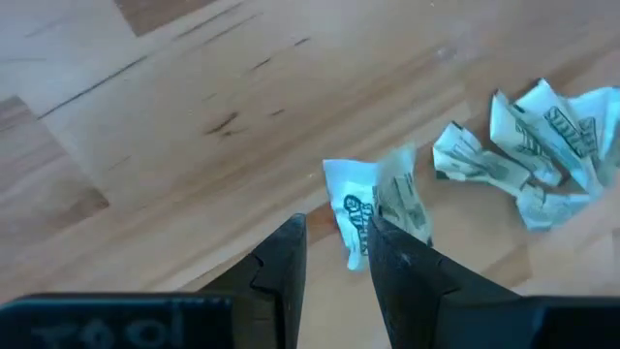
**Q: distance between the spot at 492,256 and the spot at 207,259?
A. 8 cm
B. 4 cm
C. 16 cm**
C

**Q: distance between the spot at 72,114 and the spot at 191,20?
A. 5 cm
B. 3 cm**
A

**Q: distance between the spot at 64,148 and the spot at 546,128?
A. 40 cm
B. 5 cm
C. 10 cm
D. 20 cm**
D

